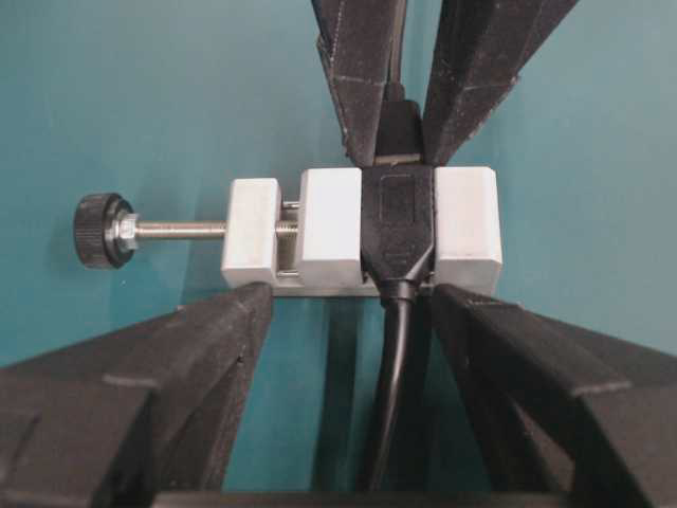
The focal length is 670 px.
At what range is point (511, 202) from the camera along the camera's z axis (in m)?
0.196

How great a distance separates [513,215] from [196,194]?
0.312 feet

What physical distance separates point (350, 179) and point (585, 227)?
0.070 meters

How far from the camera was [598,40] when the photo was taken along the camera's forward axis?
221 mm

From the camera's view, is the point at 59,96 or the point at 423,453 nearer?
the point at 423,453

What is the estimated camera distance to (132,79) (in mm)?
231

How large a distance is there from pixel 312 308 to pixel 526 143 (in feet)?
0.272

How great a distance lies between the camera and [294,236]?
7.09 inches

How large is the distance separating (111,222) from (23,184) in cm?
4.7

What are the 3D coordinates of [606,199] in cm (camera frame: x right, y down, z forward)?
(8.1, -1.5, 19.4)

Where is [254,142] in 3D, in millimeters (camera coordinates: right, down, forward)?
(-23, -35, 215)

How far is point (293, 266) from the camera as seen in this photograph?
18.1 cm

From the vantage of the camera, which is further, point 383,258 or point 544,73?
point 544,73

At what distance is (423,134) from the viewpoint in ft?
0.581

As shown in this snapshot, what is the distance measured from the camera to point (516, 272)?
186 mm

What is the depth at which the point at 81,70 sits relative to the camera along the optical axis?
0.235 m

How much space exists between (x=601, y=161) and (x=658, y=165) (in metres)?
0.016

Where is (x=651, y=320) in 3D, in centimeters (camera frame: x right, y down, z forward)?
(8.5, 1.8, 17.6)

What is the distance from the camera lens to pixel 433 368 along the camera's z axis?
0.176 m

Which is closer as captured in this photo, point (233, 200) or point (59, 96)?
point (233, 200)

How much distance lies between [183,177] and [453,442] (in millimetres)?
113
